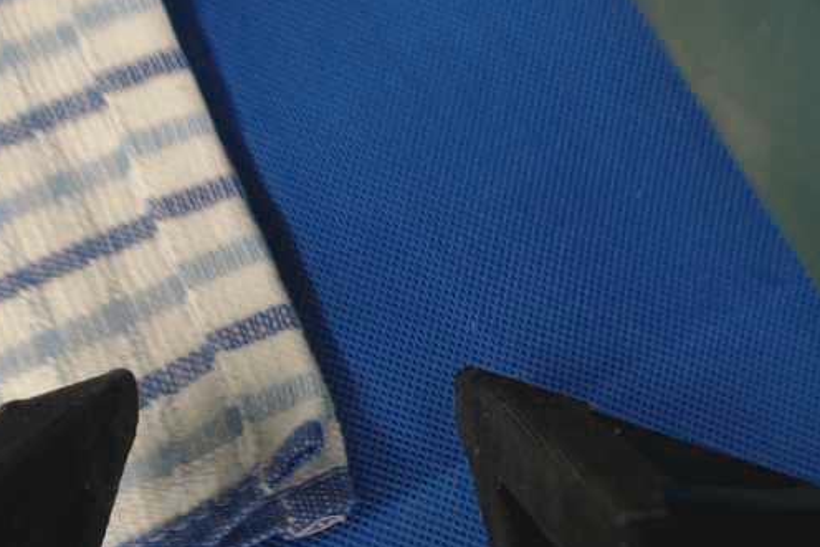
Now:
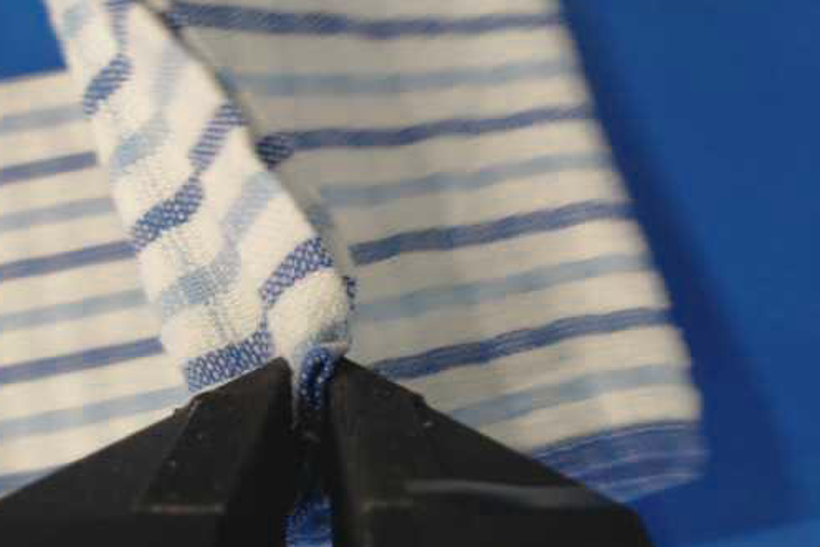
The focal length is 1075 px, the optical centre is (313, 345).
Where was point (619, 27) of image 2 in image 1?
out of view
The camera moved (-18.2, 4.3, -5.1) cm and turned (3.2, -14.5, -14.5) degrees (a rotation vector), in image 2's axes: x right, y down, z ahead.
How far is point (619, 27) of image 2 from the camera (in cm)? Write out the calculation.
Same point in image 1: out of view, so can't triangulate
Estimated depth ≈ 27.5 cm
